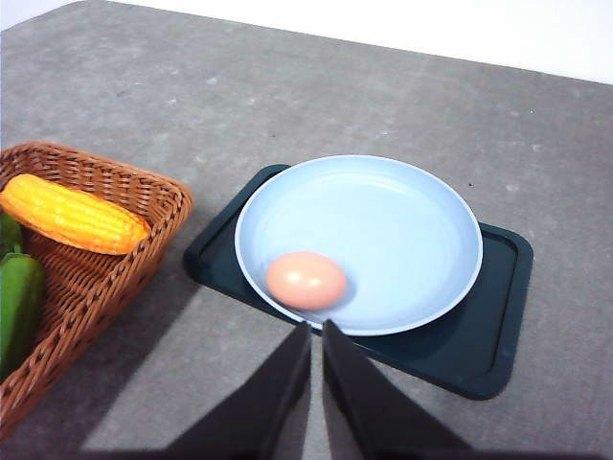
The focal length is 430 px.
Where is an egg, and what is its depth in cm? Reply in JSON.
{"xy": [307, 279], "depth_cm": 30.3}
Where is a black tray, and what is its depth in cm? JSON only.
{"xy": [499, 325], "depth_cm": 32.2}
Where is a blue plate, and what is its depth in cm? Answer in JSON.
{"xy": [402, 231], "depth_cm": 38.0}
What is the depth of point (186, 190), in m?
0.346
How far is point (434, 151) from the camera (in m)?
0.483
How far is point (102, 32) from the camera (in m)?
0.727
